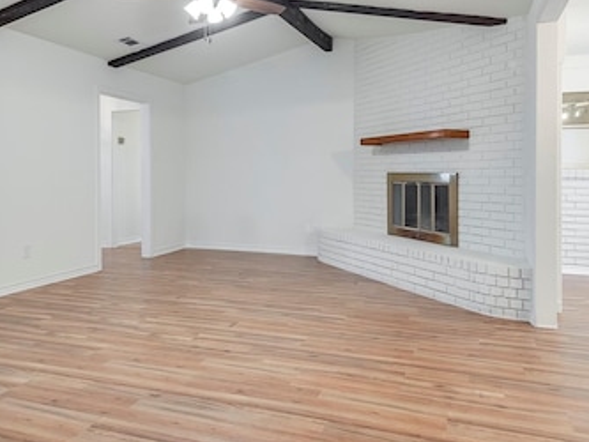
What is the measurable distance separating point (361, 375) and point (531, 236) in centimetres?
201

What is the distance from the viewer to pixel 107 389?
2.57 m

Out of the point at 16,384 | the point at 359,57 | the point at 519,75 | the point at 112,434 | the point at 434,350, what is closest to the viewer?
the point at 112,434

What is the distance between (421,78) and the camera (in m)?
5.24

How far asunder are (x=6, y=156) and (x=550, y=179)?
16.3ft

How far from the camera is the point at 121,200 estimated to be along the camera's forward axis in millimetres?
7897

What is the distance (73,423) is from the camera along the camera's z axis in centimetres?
223

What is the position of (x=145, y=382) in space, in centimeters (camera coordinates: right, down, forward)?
(-85, 90, 266)

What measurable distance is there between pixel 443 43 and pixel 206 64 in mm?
3362

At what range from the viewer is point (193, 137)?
24.1 ft

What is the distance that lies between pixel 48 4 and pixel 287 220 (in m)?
4.17

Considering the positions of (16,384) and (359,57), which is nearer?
(16,384)

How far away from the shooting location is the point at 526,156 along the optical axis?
4.02 meters

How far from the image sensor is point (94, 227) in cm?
564

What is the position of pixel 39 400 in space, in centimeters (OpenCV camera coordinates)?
(-133, 92, 244)

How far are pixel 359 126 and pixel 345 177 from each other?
75 cm

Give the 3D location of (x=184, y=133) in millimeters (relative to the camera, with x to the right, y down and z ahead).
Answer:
(-1819, -1470, 7372)

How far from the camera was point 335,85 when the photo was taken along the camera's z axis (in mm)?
6414

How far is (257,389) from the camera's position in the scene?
8.49 ft

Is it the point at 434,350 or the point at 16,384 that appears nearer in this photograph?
the point at 16,384

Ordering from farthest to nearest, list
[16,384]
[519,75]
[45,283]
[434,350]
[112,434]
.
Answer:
[45,283], [519,75], [434,350], [16,384], [112,434]

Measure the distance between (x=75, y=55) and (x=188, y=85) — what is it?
2322 mm

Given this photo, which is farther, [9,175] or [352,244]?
[352,244]
